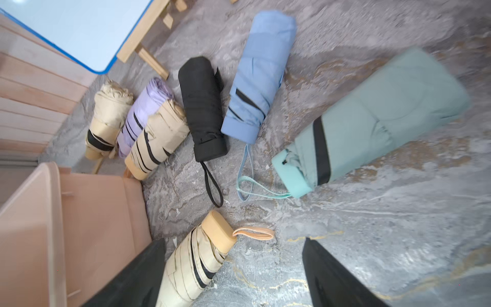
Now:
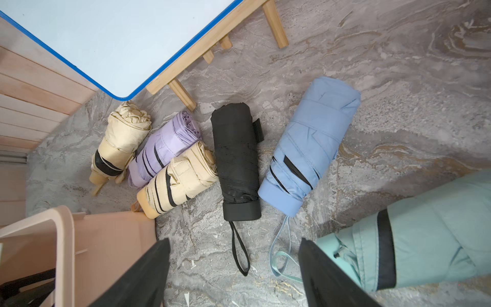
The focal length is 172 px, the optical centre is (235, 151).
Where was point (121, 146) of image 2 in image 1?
[107, 121]
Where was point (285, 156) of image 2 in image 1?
[237, 89]
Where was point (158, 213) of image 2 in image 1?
[144, 173]
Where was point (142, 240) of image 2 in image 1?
[132, 197]
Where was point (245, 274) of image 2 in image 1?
[220, 207]
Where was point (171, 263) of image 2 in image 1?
[160, 215]
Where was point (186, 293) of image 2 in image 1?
[174, 238]
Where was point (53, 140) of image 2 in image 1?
[57, 139]
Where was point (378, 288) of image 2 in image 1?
[319, 181]
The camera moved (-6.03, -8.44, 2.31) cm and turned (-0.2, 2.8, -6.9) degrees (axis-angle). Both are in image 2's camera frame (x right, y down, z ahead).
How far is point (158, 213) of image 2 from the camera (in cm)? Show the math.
Match in image 1: (144, 173)
Lens distortion: small
Corrected for the turn = (144, 173) rotated by (0.2, -2.8, 6.9) degrees = (131, 161)
Shift in y = 161 − 213 = -52 px
Pixels from centre = 161 − 151 = 10 px
Depth = (focal length × move down − pixels from centre × move ahead) / shift = (172 × (-8.44) − 10 × 2.31) / (-52) = (-1451.68 − 23.1) / (-52) = -1474.78 / (-52) = 28.4 cm
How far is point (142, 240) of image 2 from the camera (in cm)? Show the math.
Match in image 1: (132, 197)
Lens distortion: small, but non-square pixels can throw off triangulation
Depth by eye ≈ 28.6 cm
